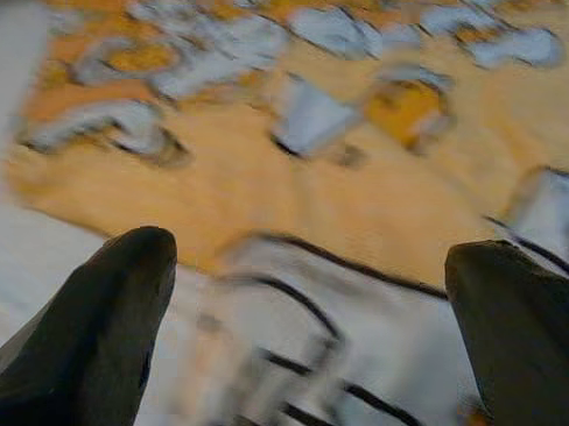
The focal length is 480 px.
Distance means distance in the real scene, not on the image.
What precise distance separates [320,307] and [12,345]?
9.35 inches

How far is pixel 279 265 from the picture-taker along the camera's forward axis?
0.990 feet

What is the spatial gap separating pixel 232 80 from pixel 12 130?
26.2 centimetres

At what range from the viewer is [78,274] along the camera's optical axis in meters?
0.078

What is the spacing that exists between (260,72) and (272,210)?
30.1cm

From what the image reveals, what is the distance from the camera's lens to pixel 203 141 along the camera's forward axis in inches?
16.77

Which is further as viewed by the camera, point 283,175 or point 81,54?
point 81,54

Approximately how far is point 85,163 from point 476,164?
0.345 m

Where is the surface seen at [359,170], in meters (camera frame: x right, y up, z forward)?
(0.052, 0.029, 0.330)

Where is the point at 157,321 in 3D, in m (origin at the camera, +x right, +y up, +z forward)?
(-0.027, -0.023, 0.099)

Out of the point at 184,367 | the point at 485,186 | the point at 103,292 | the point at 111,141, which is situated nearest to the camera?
the point at 103,292

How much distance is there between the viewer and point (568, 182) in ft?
1.252

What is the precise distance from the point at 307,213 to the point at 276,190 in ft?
0.102

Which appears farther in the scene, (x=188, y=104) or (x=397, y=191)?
(x=188, y=104)

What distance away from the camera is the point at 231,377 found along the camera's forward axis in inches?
10.79

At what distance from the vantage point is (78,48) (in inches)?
28.67

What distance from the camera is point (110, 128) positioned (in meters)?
0.496

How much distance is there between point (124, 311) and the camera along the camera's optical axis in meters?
0.073

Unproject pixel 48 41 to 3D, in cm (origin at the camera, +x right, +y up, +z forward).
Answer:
(-40.0, 29.1, 79.0)

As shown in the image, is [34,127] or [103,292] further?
[34,127]

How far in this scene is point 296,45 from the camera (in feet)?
2.059

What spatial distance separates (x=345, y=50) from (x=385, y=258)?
15.41 inches

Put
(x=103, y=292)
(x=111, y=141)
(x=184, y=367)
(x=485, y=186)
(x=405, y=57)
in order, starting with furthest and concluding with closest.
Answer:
(x=405, y=57) > (x=111, y=141) > (x=485, y=186) > (x=184, y=367) > (x=103, y=292)
